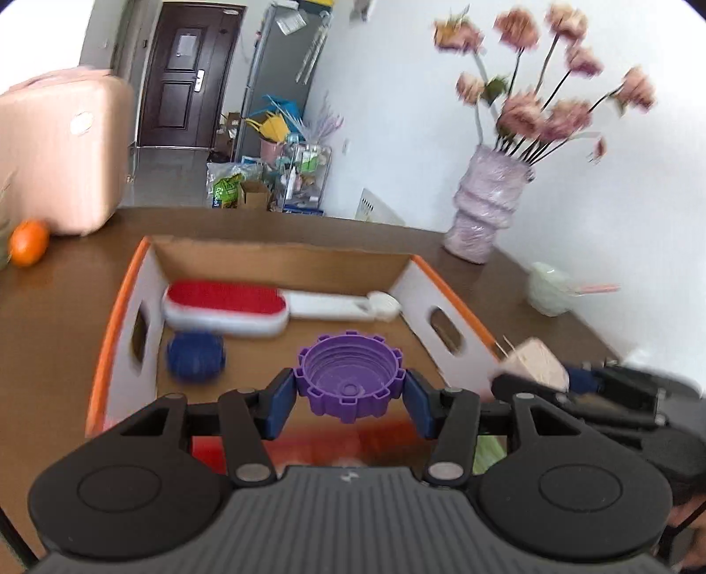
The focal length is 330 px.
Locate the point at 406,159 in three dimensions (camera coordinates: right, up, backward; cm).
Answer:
(23.1, 56.6, -128.2)

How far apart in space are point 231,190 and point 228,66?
256.0 centimetres

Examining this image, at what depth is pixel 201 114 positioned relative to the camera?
3655mm

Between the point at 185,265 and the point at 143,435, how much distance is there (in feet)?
0.959

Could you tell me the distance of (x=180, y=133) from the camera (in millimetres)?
3685

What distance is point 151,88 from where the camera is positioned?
313.0cm

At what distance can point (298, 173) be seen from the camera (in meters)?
1.925

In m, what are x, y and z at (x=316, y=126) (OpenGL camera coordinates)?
(-0.262, 1.291, -2.287)

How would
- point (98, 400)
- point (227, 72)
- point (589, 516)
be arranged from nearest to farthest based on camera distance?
point (589, 516), point (98, 400), point (227, 72)

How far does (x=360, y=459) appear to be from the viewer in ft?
0.773

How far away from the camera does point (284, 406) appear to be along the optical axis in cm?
11.5

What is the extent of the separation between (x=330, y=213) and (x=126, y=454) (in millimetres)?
2003

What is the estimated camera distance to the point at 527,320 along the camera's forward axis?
519 millimetres

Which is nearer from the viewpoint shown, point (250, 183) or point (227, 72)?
point (250, 183)

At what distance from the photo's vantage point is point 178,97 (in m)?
3.375

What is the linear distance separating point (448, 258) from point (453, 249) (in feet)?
0.139

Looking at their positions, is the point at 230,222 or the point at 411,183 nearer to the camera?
the point at 230,222

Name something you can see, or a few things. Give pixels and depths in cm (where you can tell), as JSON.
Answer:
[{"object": "blue ribbed ball", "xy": [195, 356], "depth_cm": 25.5}, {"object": "pale bowl", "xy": [550, 289], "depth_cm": 52.6}, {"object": "pink suitcase", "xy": [58, 150]}, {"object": "open red cardboard box", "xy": [283, 254], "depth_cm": 36.7}, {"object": "purple ribbed cap", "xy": [350, 380], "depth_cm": 15.0}]
